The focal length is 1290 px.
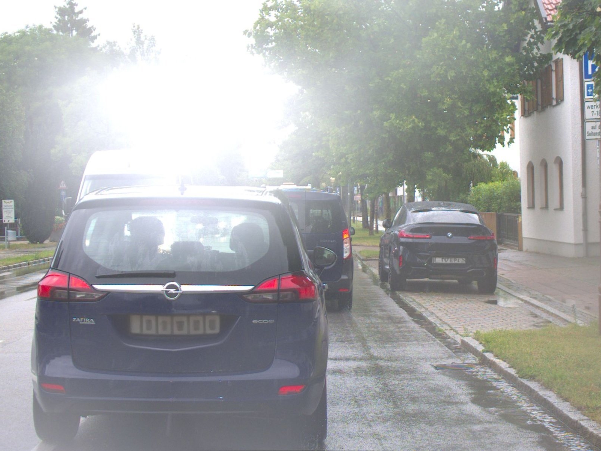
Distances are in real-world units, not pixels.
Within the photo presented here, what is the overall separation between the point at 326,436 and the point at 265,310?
779mm

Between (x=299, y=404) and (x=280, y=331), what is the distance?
1.36 ft

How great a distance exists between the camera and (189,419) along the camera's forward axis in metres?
7.11

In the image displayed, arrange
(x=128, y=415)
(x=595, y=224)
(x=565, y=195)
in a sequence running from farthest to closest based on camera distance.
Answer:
(x=565, y=195), (x=595, y=224), (x=128, y=415)

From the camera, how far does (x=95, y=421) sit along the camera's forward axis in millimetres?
7116

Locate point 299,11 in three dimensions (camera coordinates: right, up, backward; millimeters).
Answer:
(-14, 6541, -39607)

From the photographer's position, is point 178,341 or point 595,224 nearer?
point 178,341

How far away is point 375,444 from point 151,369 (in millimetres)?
1879

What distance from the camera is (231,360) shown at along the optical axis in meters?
7.26

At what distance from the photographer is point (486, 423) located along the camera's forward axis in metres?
9.25

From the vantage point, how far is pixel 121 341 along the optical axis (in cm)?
721

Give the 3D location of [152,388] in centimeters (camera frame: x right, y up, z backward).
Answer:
(-82, -89, -710)

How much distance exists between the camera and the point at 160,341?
23.6ft

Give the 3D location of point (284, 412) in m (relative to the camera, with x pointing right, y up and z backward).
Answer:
(-0.09, -1.03, -7.15)

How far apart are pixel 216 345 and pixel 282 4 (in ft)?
108

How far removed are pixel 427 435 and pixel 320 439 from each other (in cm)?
165

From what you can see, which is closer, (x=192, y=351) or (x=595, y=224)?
(x=192, y=351)

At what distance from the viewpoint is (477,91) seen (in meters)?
34.3

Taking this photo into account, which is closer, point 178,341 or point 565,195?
point 178,341

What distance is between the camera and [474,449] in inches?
325

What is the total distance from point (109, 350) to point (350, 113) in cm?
2836

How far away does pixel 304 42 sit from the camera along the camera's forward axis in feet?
112

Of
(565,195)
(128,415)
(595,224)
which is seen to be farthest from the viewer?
(565,195)
